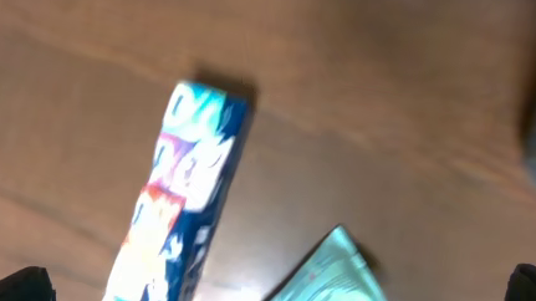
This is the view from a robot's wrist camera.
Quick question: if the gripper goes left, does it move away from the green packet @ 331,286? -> yes
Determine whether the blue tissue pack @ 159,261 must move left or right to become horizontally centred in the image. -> right
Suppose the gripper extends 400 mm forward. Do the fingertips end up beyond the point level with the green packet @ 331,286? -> yes
